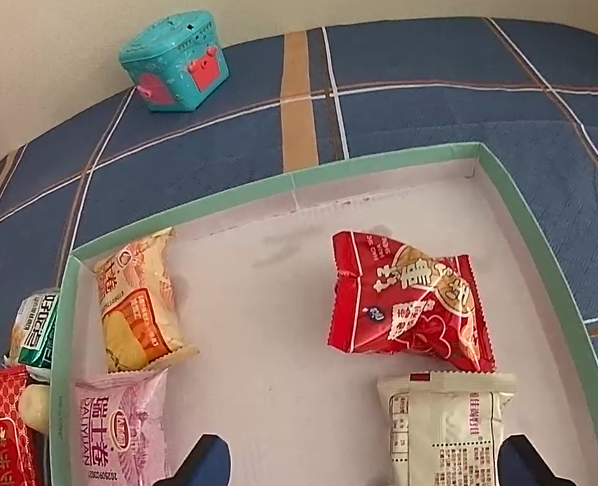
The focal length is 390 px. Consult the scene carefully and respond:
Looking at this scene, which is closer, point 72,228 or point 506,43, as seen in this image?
point 72,228

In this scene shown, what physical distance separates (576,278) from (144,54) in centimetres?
37.9

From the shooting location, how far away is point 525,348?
0.17 m

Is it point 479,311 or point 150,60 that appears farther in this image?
point 150,60

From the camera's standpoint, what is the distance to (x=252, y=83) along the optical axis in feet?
1.20

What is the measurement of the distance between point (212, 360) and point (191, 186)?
141 millimetres

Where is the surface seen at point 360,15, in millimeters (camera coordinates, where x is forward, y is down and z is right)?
(406, -275, 58)

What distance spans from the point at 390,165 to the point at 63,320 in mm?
232

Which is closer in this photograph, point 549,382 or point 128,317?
point 549,382

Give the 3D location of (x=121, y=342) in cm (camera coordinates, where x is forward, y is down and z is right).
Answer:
(18.6, 4.6, -9.5)

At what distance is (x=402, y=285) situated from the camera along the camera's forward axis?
16.1cm

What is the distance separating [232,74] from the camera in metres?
0.39

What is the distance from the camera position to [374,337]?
150 millimetres

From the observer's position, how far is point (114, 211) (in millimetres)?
303

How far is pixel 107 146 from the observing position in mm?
369

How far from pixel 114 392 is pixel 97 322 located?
0.10 m

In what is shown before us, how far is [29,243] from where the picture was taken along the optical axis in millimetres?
322

